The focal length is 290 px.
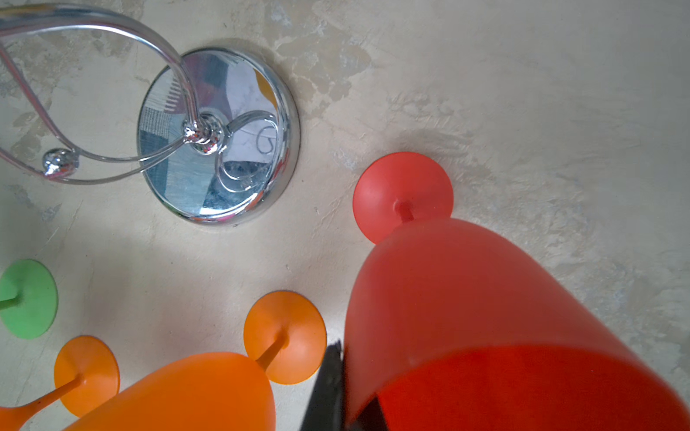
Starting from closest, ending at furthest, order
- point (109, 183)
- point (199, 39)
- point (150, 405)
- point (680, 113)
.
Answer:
point (150, 405) < point (680, 113) < point (199, 39) < point (109, 183)

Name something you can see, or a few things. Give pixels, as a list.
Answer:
- red glass [473, 304]

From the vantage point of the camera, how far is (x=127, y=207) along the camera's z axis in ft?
0.93

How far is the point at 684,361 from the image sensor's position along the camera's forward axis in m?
0.22

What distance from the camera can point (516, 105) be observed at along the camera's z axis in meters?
0.23

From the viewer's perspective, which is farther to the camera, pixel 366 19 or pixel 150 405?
pixel 366 19

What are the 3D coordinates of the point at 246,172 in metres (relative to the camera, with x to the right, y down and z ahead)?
(-0.083, -0.034, 0.243)

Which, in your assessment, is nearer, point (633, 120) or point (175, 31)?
point (633, 120)

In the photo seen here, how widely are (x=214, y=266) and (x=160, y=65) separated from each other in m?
0.18

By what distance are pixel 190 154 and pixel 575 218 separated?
0.31m

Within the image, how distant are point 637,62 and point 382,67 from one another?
0.19m

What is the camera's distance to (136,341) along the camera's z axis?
28.5cm

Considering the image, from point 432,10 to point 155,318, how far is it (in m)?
0.35

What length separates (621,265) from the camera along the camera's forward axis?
0.22 m

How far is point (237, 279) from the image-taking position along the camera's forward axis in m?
0.27

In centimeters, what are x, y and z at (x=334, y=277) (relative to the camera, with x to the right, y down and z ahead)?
(-0.9, 4.9, 25.3)

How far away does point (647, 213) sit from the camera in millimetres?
215

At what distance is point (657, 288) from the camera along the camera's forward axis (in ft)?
0.71
